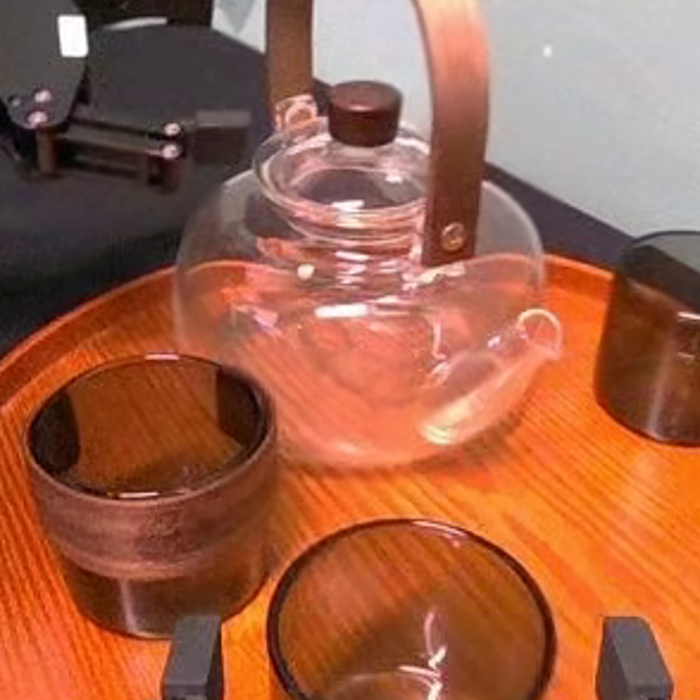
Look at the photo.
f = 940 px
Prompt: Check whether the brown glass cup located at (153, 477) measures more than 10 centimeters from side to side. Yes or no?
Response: No

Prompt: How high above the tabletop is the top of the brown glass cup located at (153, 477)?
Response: 6.5 centimeters

